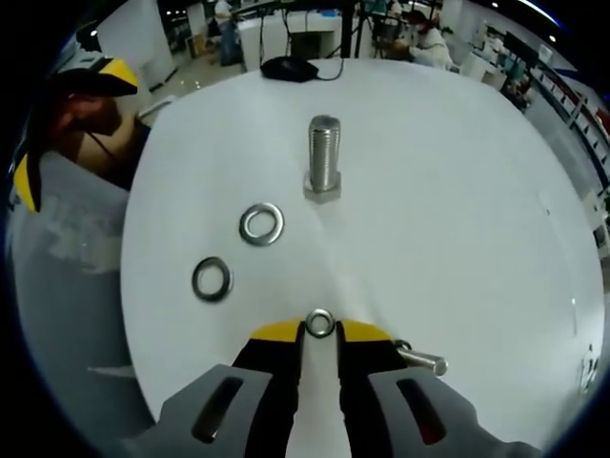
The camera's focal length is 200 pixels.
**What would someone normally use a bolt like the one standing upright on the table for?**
It is used to fasten parts together, usually with a nut.

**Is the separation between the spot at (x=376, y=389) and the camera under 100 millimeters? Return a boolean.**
true

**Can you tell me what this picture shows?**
A gripper with yellow-tipped fingers is over a white table with some metal hardware on it, and people are visible in the room behind.

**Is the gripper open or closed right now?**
Closed on a small metal ring.

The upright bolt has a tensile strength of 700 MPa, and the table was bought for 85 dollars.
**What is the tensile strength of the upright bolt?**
700 MPa

